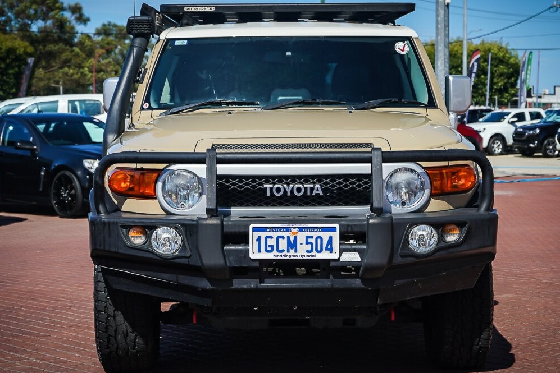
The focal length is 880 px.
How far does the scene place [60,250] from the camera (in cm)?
1078

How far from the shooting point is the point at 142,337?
4.99 m

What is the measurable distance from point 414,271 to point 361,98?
1640 mm

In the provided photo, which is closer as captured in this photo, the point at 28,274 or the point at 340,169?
the point at 340,169

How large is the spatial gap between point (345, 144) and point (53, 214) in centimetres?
1151

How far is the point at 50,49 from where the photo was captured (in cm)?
7549

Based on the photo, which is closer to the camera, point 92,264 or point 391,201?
point 391,201

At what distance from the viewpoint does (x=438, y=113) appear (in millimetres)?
5668

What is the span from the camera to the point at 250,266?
4350 mm

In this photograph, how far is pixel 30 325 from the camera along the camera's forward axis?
21.8ft

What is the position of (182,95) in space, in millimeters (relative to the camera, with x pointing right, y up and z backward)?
(-644, 603, -5876)

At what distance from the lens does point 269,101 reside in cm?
579

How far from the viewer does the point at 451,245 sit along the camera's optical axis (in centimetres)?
447

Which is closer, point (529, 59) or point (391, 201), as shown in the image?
point (391, 201)

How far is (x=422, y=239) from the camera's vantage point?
442 cm

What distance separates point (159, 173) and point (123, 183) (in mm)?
210

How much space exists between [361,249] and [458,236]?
0.54 meters

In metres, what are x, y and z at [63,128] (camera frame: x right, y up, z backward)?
(-3.64, 0.98, -14.96)

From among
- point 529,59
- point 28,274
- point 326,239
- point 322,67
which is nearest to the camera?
point 326,239

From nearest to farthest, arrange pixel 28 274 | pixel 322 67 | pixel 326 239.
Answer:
1. pixel 326 239
2. pixel 322 67
3. pixel 28 274

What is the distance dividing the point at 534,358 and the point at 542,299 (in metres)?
2.01

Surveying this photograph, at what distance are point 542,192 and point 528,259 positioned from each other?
29.0ft

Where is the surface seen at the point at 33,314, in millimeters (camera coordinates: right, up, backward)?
(-1956, -1020, -7047)
